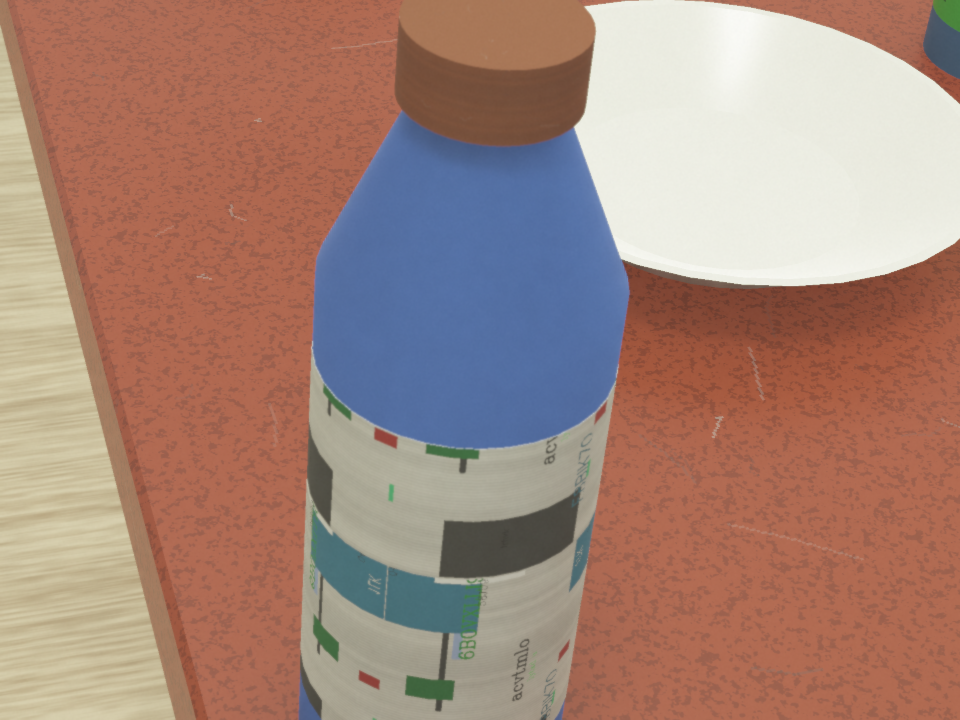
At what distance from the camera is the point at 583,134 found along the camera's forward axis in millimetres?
567

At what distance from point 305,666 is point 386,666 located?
1.12 inches

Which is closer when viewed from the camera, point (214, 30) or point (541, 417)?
point (541, 417)

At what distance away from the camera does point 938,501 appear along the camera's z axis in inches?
18.03

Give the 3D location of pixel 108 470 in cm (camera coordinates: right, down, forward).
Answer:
(-27.8, 8.3, 147.0)

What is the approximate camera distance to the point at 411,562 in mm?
332

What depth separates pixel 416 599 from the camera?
1.106 ft

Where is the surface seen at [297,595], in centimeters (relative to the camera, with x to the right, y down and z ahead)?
(-3.9, 5.0, 41.7)

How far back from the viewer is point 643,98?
582mm

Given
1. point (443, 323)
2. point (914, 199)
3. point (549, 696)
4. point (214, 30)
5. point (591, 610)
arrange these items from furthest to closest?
point (214, 30) → point (914, 199) → point (591, 610) → point (549, 696) → point (443, 323)

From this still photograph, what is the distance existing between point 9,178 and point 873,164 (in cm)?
132.4

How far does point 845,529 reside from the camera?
1.469 ft

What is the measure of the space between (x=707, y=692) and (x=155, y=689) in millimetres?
949

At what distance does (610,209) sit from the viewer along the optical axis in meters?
0.537

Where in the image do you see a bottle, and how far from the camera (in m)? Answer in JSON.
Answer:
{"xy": [461, 380], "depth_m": 0.307}

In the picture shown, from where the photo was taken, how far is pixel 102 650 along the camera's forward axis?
52.25 inches

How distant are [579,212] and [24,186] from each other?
1.516 m

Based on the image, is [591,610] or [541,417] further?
[591,610]
